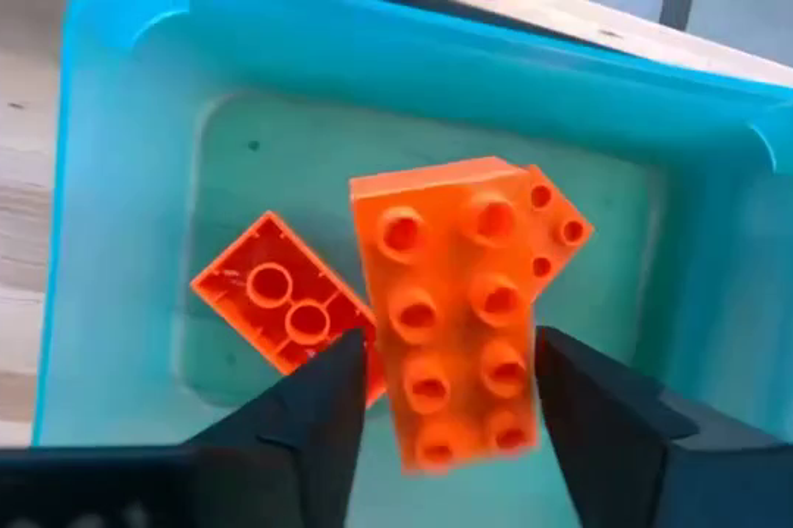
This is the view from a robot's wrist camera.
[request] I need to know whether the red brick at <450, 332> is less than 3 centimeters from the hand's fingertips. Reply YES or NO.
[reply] YES
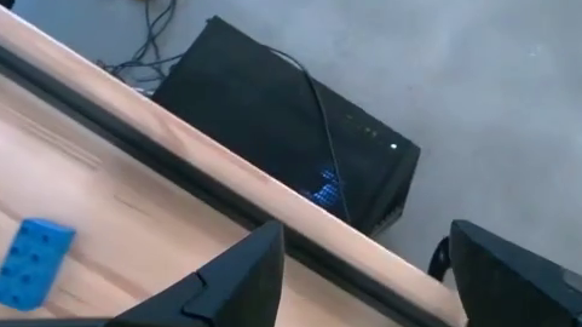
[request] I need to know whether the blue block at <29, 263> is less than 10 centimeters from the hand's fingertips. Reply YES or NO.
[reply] NO
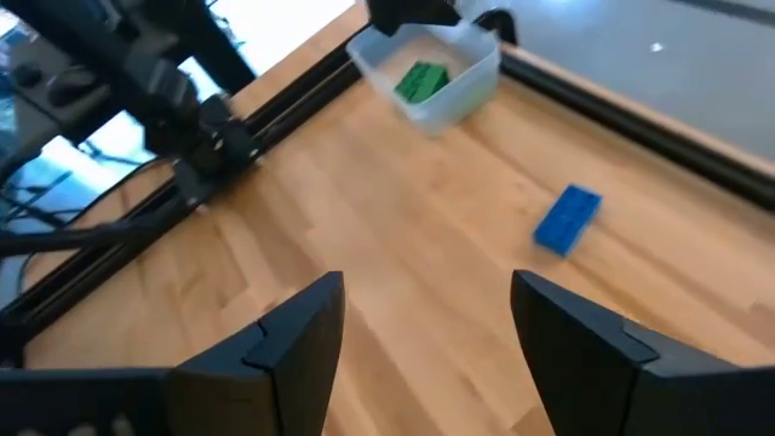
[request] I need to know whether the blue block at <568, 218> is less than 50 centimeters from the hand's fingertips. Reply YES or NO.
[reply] YES
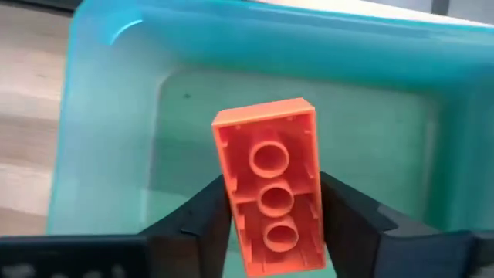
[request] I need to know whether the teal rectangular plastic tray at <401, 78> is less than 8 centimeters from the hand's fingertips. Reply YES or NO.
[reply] NO
